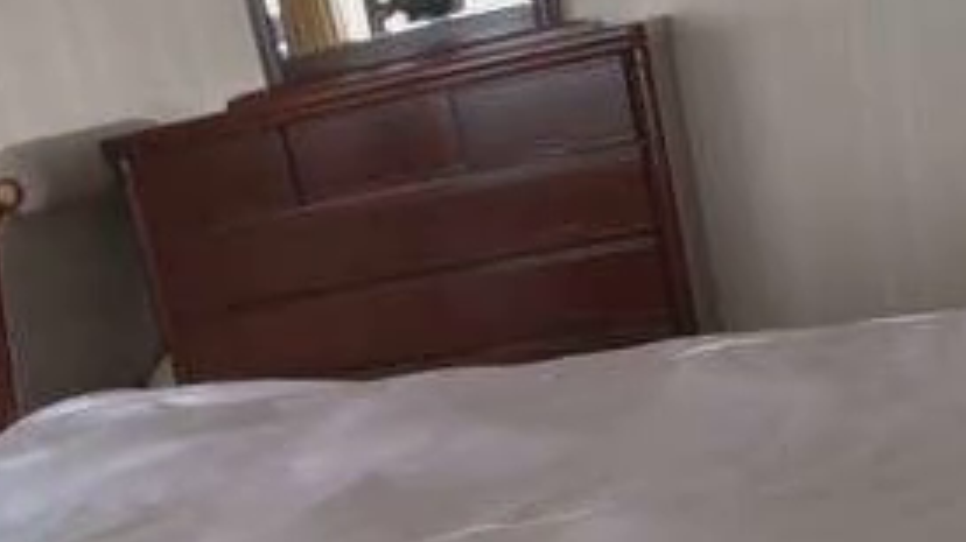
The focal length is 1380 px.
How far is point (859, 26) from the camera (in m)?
2.970
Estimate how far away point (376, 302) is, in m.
2.866
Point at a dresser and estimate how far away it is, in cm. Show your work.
Pixel: (470, 201)
Endpoints: (146, 254), (672, 174)
Apparent span = √((672 − 146)² + (254 − 174)²) = 532 px
Physical span ≈ 113.1 cm
Depth = focal length × physical span / apparent span = 1380 × 113.1 / 532 = 293.4 cm
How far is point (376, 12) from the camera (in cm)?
312.4
